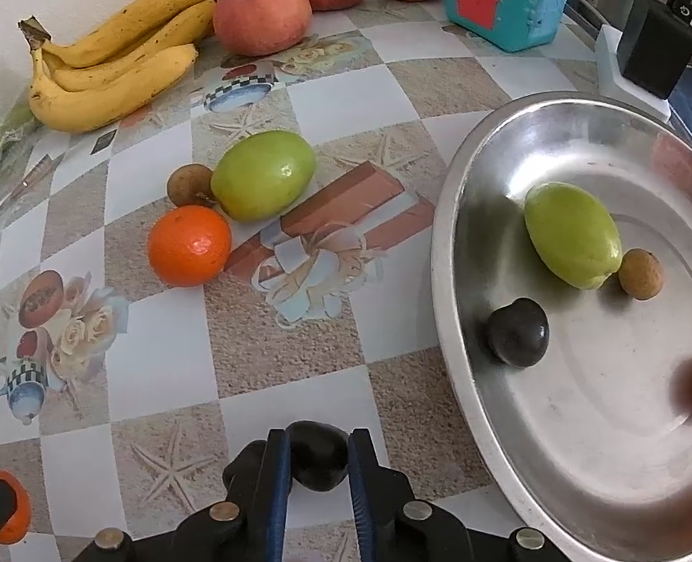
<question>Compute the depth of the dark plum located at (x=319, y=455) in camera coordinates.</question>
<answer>11.3 cm</answer>
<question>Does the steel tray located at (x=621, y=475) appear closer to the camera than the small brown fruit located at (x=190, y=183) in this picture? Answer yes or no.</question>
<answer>yes</answer>
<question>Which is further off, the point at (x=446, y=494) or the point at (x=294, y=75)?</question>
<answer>the point at (x=294, y=75)</answer>
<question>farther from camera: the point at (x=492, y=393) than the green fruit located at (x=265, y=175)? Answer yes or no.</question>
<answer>no</answer>
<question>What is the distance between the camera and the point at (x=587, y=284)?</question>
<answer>13.3 cm</answer>
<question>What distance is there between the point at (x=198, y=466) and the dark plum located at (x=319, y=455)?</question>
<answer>6.7 cm</answer>
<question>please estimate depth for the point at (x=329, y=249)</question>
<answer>17.1 cm</answer>
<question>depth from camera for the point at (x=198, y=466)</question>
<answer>13.9 cm</answer>
